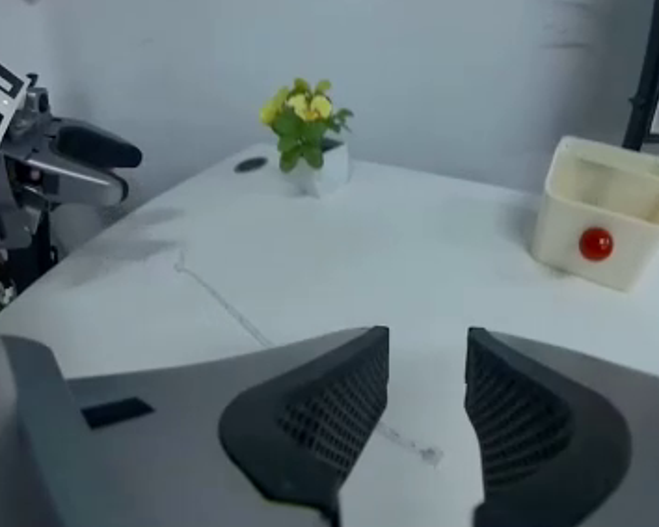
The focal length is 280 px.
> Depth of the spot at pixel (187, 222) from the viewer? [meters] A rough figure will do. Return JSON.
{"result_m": 0.43}
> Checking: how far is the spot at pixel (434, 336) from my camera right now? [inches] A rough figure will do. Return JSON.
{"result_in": 9}
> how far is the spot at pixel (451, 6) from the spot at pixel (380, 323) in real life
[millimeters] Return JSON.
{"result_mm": 641}
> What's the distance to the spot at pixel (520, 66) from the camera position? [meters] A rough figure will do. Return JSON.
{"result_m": 0.44}
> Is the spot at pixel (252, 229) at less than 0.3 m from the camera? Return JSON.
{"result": false}
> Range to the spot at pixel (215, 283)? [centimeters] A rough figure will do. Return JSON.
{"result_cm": 33}
